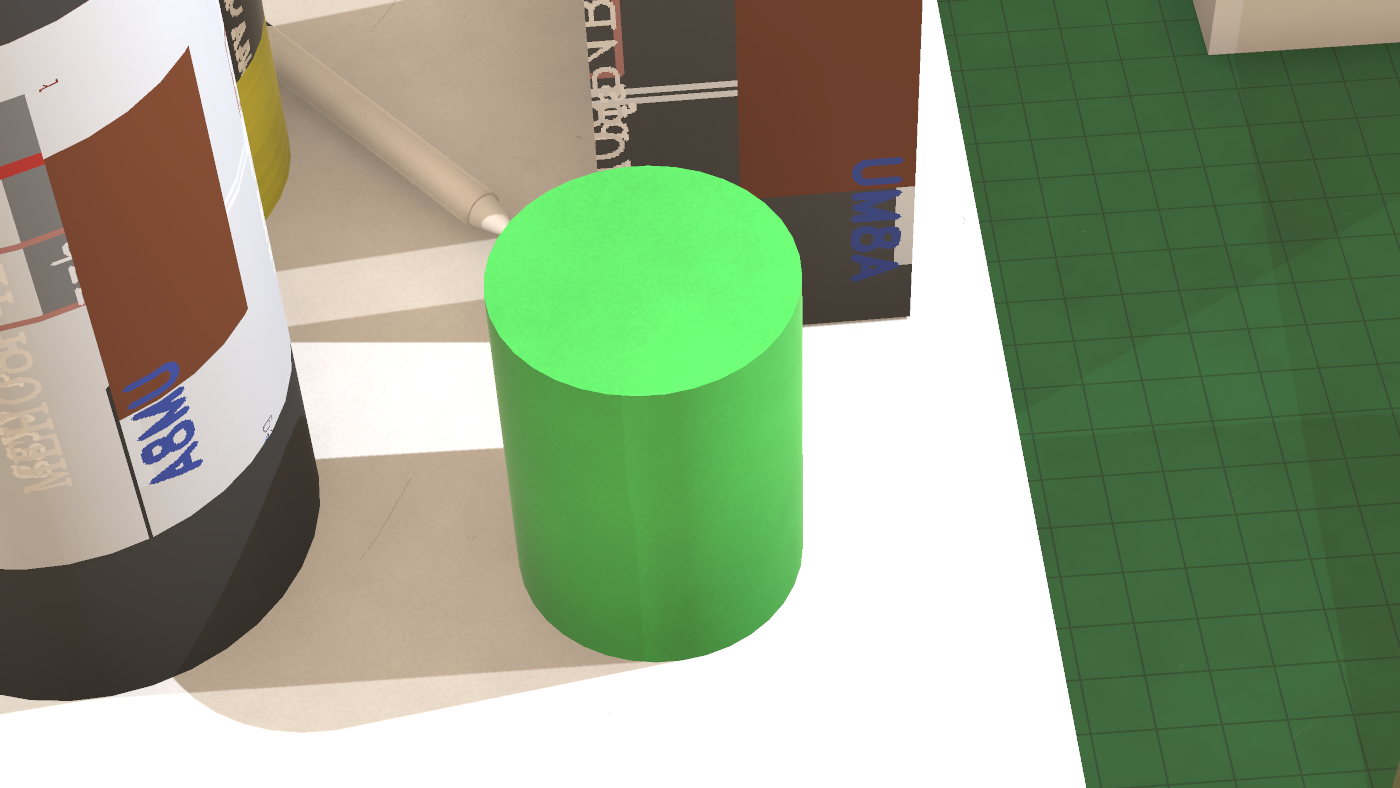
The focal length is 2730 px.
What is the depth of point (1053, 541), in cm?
149.7
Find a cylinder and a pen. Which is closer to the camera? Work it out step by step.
Cylinder: pixel (651, 408), depth ~ 45.5 cm
Pen: pixel (386, 136), depth ~ 59.3 cm
Depths: 45.5 < 59.3
Closer: cylinder
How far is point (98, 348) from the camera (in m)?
0.44
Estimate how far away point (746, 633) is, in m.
0.51
